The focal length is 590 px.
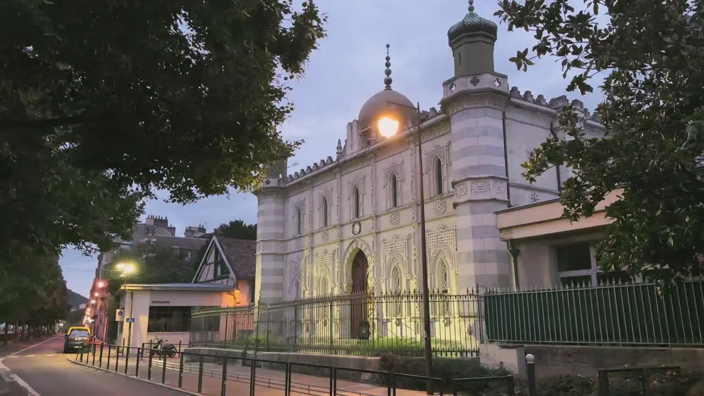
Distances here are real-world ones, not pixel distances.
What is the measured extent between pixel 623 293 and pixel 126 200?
13773mm

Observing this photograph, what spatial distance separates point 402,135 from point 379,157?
190cm

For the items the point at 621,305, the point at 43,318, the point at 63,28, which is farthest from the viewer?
the point at 43,318

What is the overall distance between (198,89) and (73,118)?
1.59 meters

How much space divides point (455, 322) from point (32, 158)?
14.1 metres

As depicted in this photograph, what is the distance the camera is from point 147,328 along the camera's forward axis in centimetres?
3653

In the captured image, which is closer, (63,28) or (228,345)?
(63,28)

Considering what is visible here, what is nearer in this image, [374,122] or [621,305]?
[621,305]

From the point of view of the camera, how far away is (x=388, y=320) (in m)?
22.8

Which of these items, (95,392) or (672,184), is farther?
(95,392)

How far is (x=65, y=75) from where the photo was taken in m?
6.90

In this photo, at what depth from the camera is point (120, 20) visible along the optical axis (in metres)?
6.55

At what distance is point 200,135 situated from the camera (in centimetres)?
815

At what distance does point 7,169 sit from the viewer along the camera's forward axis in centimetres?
827

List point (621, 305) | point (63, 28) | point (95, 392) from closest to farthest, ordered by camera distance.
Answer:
point (63, 28) → point (621, 305) → point (95, 392)

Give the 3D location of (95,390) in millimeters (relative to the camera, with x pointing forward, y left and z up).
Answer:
(14742, 6416, -4817)

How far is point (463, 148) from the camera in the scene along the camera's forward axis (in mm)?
19875

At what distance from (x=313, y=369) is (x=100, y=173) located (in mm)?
8166

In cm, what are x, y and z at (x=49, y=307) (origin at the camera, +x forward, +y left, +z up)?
(6412, 3300, -1196)

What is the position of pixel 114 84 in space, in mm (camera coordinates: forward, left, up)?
(7137, 2879, 1371)

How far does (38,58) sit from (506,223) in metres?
13.7

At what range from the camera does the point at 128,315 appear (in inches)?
1465

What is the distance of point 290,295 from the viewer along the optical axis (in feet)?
98.8
